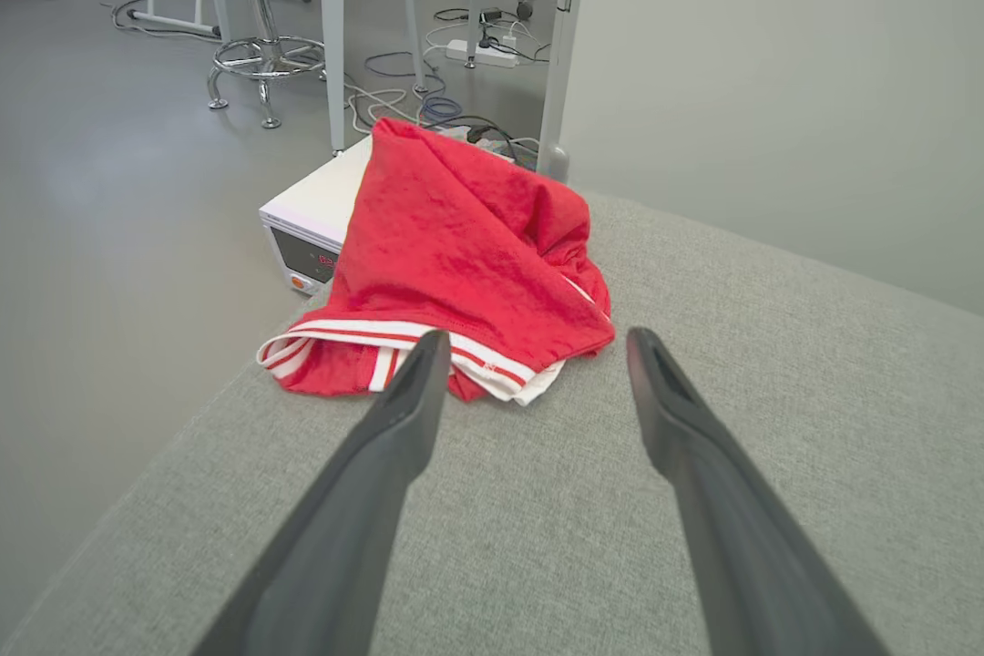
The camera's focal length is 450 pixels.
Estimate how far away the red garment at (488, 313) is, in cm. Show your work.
Actual size ≈ 15.1 cm
Edges: (342, 251), (584, 355)
Apparent size = √((584 − 342)² + (355 − 251)²) = 263 px
Distance = focal length × actual size / apparent size = 450 × 15.1 / 263 = 25.8 cm
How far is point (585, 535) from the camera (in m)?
0.203
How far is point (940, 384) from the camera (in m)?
0.274
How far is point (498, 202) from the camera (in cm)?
26.0
